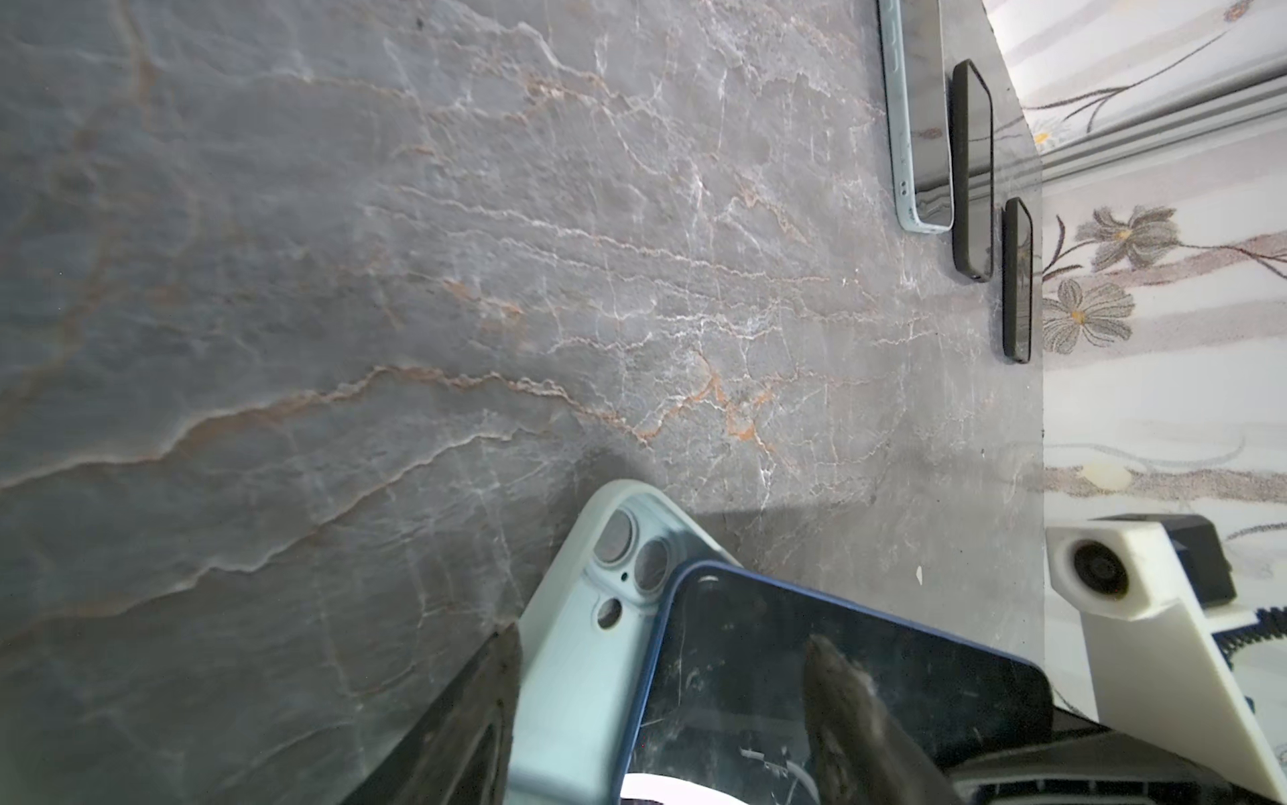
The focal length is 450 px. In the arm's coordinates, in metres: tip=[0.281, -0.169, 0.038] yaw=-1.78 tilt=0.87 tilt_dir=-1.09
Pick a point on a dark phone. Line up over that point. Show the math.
Dark phone: at (972, 98)
Where the gripper would land: (579, 614)
Error right in the picture ≈ 0.346 m
Error up in the picture ≈ 0.278 m
Picture right, in the arm's axes = (cos(yaw), sin(yaw)) = (cos(-1.78), sin(-1.78)) = (-0.208, -0.978)
Picture up, in the arm's axes = (-sin(yaw), cos(yaw)) = (0.978, -0.208)
Move = error right × picture right + error up × picture up = 0.346 × (-0.208, -0.978) + 0.278 × (0.978, -0.208) = (0.200, -0.396) m
New position = tip + move = (0.281, -0.169) + (0.200, -0.396) = (0.481, -0.565) m
Length of the move = √(0.200² + (-0.396)²) = 0.444 m
Lined up to begin with (within 0.02 m)? 0.444 ≥ 0.02, so no
